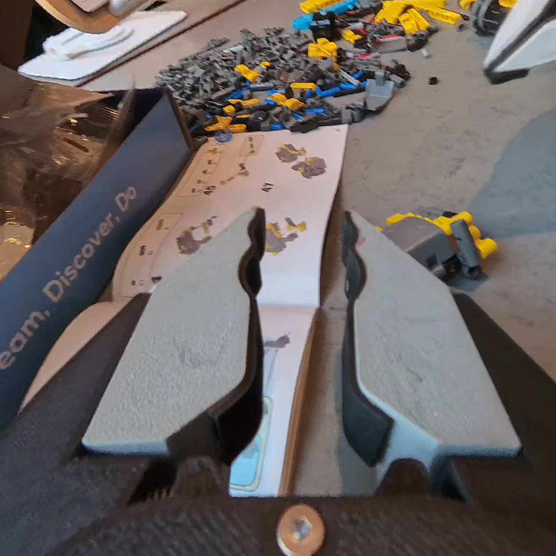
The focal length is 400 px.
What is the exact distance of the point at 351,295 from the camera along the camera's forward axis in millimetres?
113

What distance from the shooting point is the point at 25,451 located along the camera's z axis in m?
0.067

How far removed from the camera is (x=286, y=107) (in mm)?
352

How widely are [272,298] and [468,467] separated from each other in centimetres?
16.3

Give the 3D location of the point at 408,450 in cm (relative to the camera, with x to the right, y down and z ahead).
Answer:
(2.2, 2.8, 6.6)

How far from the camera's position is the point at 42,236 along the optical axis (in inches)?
8.45

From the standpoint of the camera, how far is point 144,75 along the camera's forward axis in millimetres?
489

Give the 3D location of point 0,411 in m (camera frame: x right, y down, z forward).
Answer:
(-0.129, 0.061, 0.204)

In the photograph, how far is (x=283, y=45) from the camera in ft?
1.396

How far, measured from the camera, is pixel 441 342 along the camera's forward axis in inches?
3.16

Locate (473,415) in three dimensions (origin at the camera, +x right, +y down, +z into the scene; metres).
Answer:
(0.033, 0.023, 0.067)

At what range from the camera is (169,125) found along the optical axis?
310mm

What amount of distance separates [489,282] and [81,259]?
225mm

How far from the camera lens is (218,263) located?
0.343 ft

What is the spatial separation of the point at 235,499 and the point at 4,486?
0.034 metres
